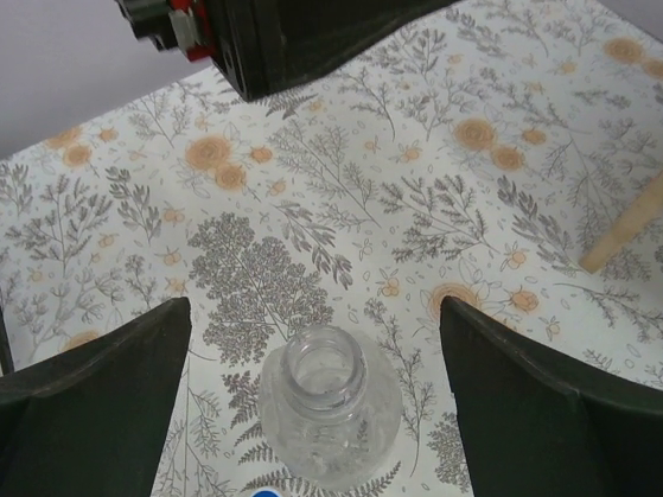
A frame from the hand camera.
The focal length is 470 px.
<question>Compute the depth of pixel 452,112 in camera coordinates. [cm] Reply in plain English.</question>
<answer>Estimated at 47.3 centimetres.</answer>
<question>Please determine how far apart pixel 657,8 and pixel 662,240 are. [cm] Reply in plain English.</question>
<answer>Straight line: 28.9 centimetres.</answer>
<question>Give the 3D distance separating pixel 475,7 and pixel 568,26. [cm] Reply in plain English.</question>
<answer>Somewhere around 10.6 centimetres.</answer>
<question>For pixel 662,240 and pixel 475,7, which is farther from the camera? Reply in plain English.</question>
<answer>The more distant is pixel 475,7.</answer>
